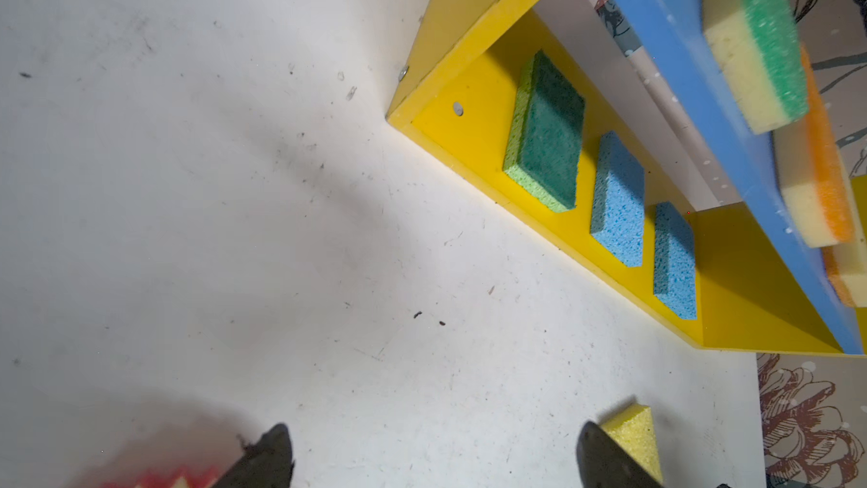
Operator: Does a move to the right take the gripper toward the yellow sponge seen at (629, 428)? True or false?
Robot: true
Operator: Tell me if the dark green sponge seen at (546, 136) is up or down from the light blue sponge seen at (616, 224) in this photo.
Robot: up
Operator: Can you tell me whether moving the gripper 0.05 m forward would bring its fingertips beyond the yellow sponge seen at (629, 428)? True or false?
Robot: false
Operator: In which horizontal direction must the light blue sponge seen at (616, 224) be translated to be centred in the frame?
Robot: left
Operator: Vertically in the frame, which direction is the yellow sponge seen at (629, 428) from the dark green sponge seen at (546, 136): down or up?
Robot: down
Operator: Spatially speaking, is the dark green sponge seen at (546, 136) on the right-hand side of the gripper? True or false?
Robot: true
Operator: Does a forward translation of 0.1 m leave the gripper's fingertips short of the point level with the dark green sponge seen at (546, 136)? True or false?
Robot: true
